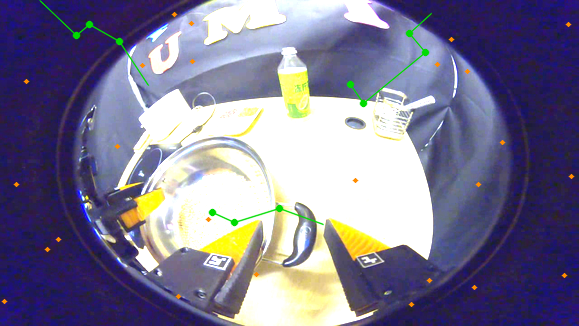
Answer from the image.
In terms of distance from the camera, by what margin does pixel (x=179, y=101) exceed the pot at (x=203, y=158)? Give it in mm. 200
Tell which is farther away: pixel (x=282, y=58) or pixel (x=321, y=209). pixel (x=282, y=58)
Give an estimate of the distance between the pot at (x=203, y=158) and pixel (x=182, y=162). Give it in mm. 51
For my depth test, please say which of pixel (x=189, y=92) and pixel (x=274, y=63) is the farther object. pixel (x=189, y=92)
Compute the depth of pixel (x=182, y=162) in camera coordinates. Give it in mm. 233
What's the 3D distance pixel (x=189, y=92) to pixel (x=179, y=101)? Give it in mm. 133
